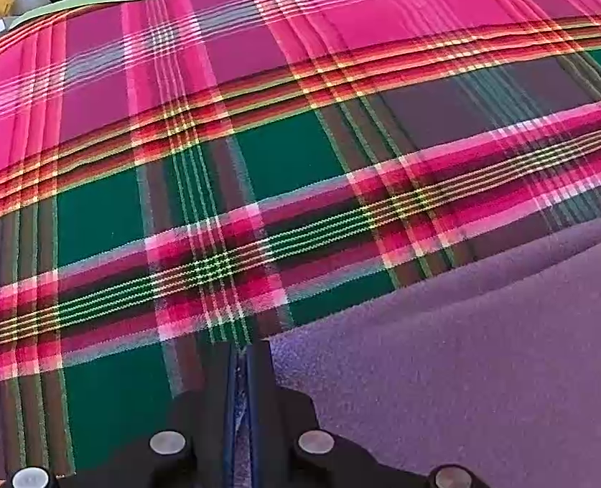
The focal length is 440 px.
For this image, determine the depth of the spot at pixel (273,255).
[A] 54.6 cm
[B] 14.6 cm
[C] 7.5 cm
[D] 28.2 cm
B

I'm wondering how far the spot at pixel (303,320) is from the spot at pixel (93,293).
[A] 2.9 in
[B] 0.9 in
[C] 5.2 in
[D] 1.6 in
A

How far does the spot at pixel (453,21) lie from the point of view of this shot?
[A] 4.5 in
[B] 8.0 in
B

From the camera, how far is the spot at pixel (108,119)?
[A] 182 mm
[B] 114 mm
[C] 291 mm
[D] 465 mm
A

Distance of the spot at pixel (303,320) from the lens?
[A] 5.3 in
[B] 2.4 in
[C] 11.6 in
A

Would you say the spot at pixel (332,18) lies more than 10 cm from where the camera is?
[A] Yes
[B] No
A

